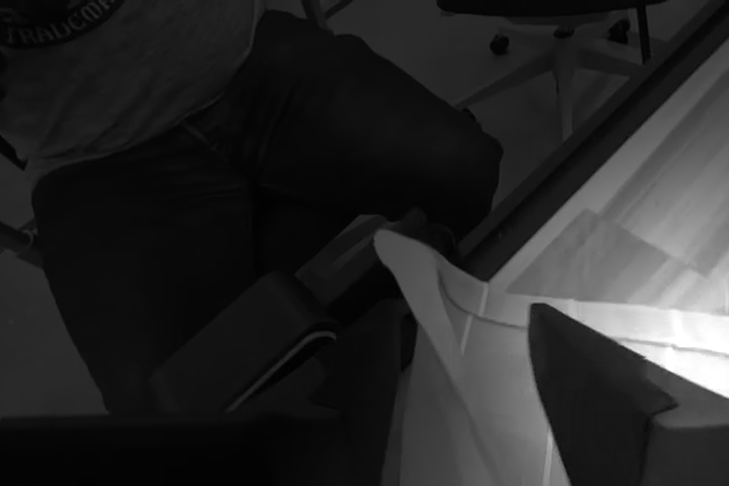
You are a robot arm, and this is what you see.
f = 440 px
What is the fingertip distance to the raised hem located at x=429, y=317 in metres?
about 0.014 meters
